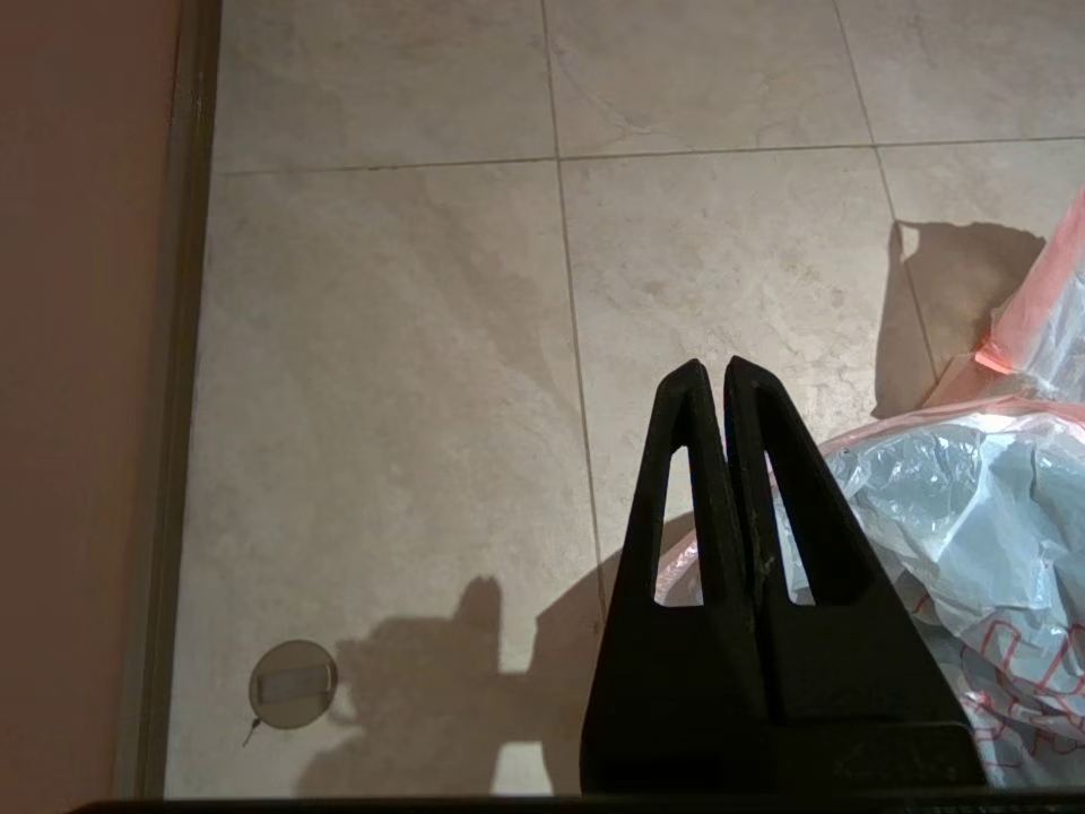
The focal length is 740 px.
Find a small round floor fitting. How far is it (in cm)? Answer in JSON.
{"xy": [293, 683], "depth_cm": 52.3}
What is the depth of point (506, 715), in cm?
52.7
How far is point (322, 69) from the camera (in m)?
0.704
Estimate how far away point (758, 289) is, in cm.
67.2
